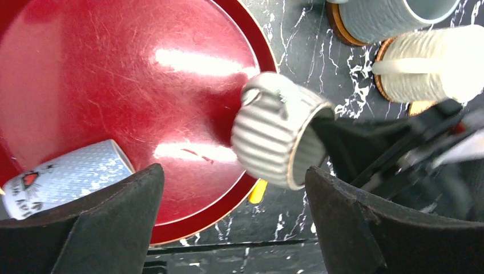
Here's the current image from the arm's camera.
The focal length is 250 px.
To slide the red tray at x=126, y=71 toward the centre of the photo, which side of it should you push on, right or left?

Left

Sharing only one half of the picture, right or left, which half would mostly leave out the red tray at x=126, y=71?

Right

